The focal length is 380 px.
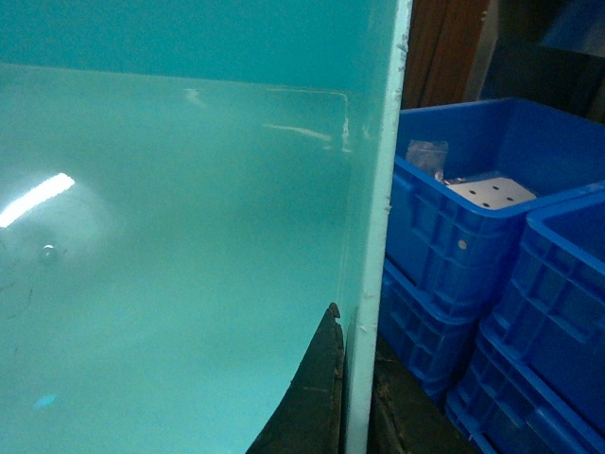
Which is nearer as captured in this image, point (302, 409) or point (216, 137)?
point (302, 409)

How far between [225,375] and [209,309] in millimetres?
30

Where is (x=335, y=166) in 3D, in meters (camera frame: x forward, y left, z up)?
(0.185, -0.013, 0.033)

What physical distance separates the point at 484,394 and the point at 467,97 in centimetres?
62.1

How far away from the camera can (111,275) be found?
0.180 meters

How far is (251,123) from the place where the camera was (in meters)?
0.191

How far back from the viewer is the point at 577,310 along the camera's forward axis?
359mm

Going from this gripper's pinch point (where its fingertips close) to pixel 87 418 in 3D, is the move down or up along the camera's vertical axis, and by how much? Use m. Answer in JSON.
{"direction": "down", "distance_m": 0.056}

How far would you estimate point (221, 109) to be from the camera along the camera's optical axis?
0.631 ft

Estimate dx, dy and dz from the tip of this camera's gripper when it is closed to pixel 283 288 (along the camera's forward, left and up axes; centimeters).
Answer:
(7.2, 2.1, -0.1)

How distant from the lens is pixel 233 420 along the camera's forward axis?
158 millimetres

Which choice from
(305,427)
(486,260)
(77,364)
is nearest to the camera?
(305,427)

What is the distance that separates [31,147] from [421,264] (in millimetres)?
433

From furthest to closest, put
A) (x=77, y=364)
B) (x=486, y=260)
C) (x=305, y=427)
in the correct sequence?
(x=486, y=260) → (x=77, y=364) → (x=305, y=427)

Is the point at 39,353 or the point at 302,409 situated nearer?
the point at 302,409

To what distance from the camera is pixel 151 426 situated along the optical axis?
0.523 feet

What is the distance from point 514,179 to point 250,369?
829mm

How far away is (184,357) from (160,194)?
0.079 m

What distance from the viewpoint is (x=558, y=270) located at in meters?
0.363

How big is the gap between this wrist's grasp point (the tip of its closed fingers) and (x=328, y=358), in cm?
2.6

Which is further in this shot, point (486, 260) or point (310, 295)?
point (486, 260)

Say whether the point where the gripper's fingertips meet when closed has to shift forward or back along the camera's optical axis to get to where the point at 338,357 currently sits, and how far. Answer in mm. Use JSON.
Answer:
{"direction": "back", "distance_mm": 25}

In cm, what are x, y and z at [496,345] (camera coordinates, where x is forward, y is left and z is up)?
(44.7, -22.3, -13.1)

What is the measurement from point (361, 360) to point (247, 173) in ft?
0.425

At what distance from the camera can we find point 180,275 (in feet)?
0.584

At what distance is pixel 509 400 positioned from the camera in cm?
45.7

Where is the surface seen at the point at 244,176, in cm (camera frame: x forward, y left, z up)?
(18.6, 3.2, 2.9)
